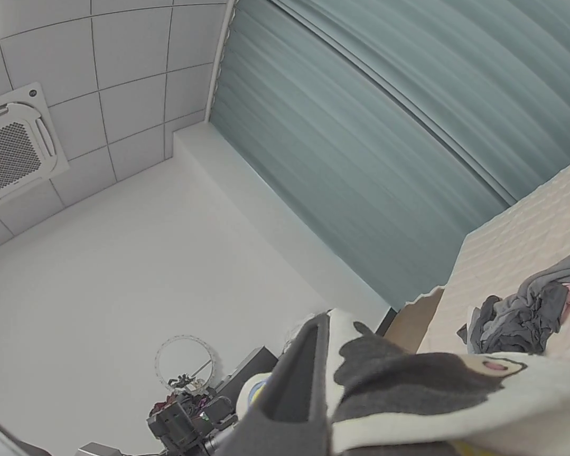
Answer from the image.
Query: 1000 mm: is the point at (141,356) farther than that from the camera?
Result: yes
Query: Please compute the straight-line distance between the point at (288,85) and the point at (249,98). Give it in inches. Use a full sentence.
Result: The direct distance between the point at (288,85) and the point at (249,98) works out to 21.0 in.
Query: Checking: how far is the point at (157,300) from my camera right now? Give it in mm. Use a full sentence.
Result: The distance between the lens and the point at (157,300) is 2338 mm.
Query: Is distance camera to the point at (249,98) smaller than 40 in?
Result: no
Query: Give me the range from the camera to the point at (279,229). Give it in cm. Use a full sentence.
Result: In this image, the depth of the point at (279,229) is roughly 265.1 cm.
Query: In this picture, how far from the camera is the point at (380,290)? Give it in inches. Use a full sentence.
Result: The estimated depth of the point at (380,290) from the camera is 98.5 in.
